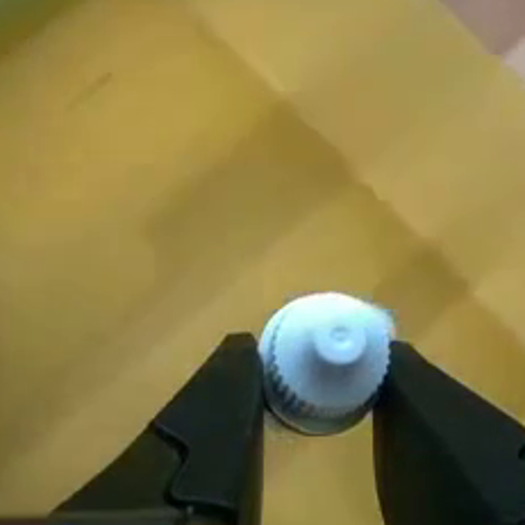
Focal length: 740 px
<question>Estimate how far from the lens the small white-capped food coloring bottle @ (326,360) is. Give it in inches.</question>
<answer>It's 3.7 inches away.</answer>
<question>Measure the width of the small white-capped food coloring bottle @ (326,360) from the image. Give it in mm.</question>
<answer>It's about 16 millimeters across.</answer>
